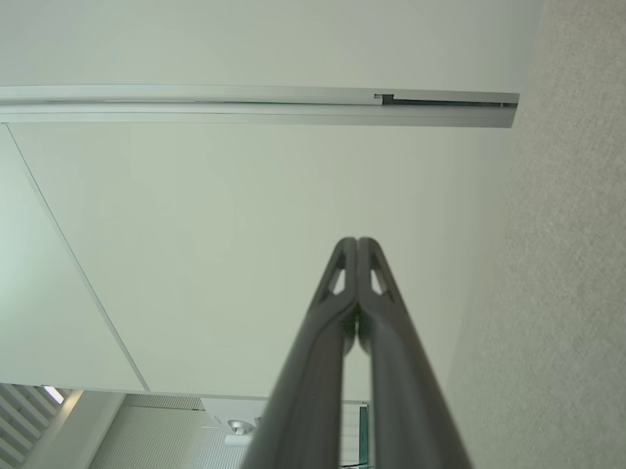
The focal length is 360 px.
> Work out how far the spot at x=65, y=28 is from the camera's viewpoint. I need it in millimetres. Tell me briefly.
650 millimetres, roughly.
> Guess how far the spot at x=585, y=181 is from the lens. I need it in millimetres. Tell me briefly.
Depth: 206 millimetres.
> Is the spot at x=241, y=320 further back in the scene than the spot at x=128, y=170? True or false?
true
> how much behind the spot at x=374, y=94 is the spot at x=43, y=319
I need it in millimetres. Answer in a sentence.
The spot at x=43, y=319 is farther by 557 millimetres.
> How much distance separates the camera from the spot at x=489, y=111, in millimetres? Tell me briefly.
617 millimetres or so.
